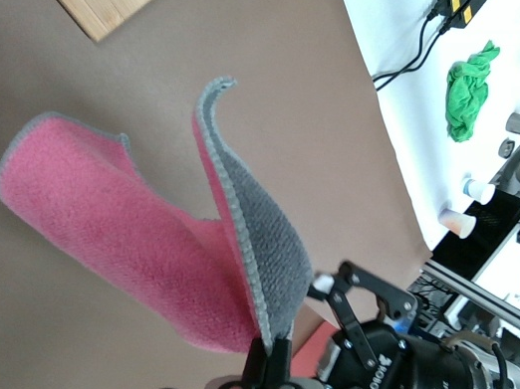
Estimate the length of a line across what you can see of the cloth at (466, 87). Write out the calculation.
True size ≈ 21.3 cm
Endpoints: (453, 138), (476, 54)
Size in the image = √((476 − 453)² + (138 − 54)²) = 87 px
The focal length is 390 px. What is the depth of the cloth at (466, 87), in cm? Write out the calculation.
Depth = focal length × true size ÷ size in the image = 390 × 21.3 ÷ 87 = 95.5 cm
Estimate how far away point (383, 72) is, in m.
0.775
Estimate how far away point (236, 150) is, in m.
0.634
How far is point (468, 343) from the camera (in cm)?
35.1
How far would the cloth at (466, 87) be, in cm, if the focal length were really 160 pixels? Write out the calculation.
Depth = focal length × true size ÷ size in the image = 160 × 21.3 ÷ 87 = 39.2 cm
